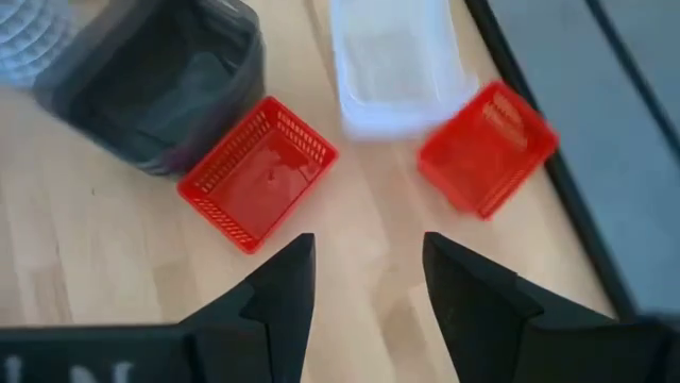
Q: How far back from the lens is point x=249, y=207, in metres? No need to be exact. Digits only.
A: 0.44
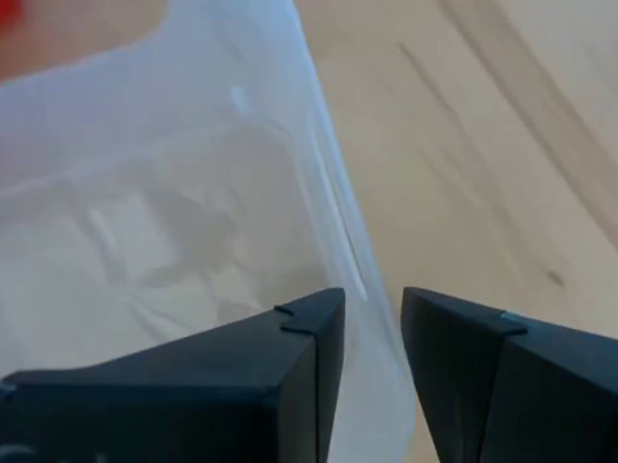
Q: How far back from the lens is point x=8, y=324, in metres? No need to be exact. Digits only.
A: 0.17
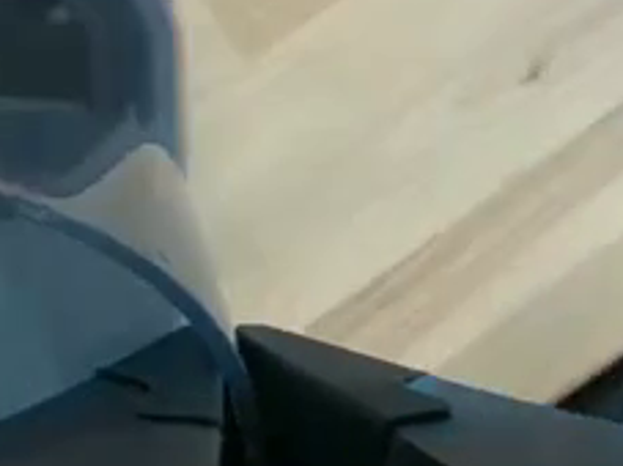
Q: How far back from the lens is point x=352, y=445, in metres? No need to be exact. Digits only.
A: 0.08
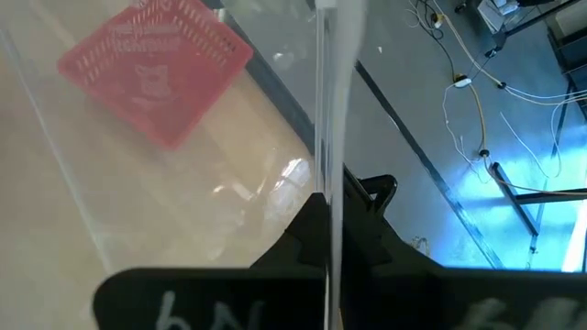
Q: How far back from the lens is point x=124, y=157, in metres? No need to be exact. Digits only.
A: 0.31
